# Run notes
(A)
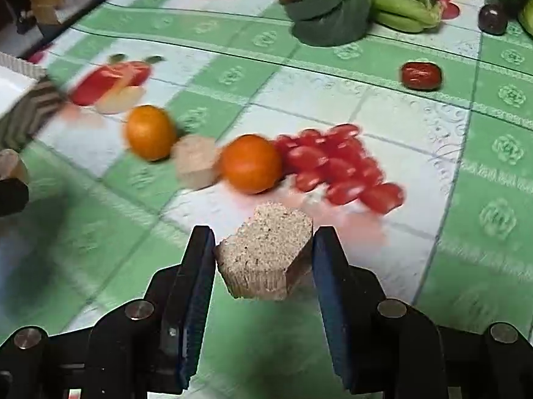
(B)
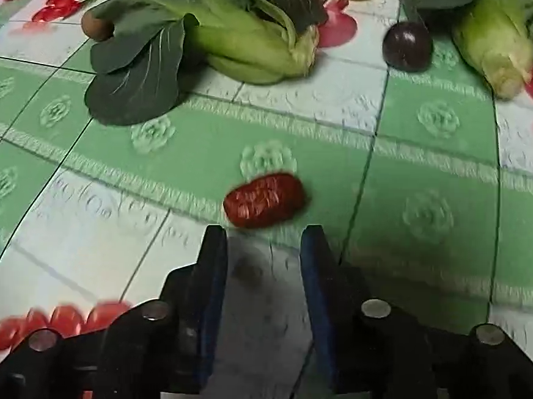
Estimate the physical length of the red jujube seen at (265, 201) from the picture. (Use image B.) Approximately 30 mm.
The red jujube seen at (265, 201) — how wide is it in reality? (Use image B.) I'd estimate 18 mm.
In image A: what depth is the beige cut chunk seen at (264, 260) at Maybe 107 mm.
